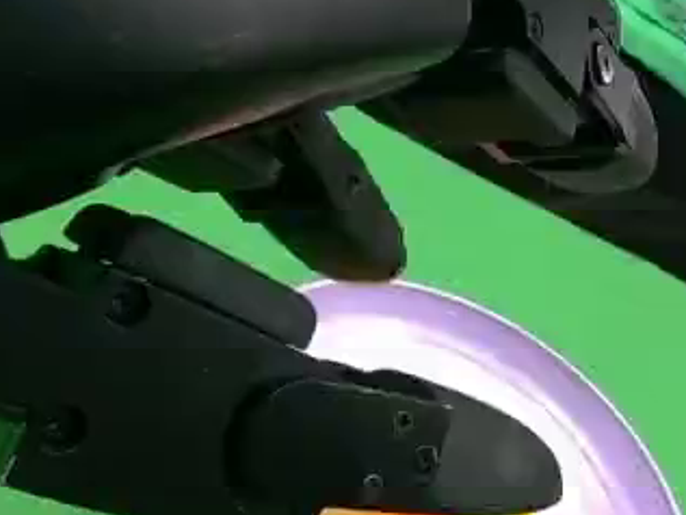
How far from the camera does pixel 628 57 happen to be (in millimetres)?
951

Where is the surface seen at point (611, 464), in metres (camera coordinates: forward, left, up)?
(0.373, -0.121, -0.095)

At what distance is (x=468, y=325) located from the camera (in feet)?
1.314

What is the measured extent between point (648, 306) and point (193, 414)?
50.2 cm

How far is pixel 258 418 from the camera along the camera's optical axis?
129 millimetres

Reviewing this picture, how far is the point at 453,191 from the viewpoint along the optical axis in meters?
0.580

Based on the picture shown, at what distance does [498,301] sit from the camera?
48.5 cm

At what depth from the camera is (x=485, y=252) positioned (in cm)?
52.7

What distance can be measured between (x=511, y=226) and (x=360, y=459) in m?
0.457

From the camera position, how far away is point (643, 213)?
1.022 meters

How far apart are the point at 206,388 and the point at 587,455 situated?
292 mm

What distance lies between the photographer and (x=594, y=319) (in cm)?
52.0

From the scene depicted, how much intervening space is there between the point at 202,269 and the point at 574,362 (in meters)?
0.370

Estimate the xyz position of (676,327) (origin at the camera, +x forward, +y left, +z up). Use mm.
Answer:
(564, -230, -49)

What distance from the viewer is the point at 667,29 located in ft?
3.291

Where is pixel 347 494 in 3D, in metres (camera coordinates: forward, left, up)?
(0.137, -0.001, -0.038)
